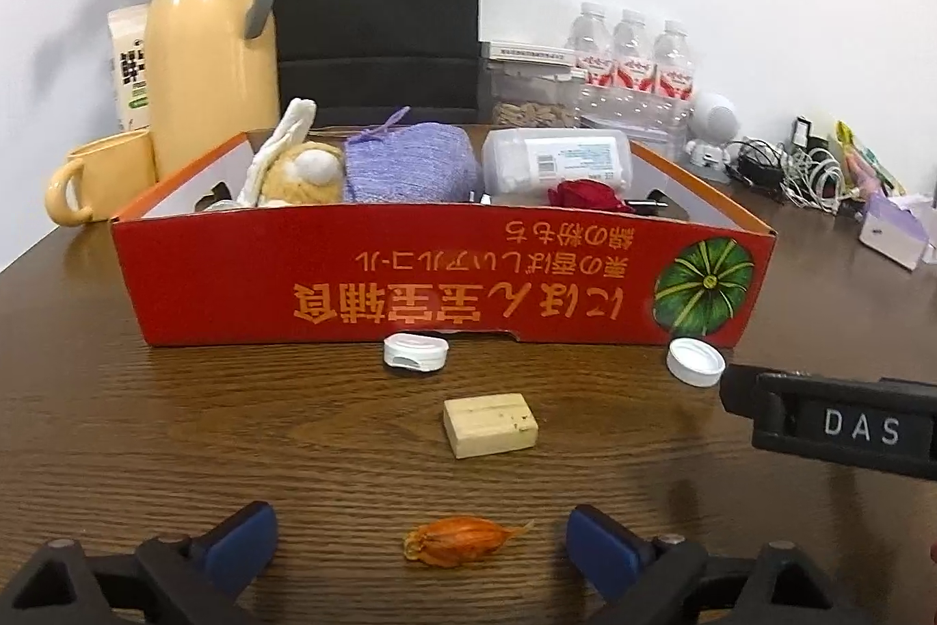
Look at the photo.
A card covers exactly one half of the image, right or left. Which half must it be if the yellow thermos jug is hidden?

Left.

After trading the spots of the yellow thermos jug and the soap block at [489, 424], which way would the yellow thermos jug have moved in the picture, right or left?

Right.

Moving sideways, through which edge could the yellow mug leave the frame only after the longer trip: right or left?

Right.

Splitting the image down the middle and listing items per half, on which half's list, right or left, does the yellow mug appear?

Left.

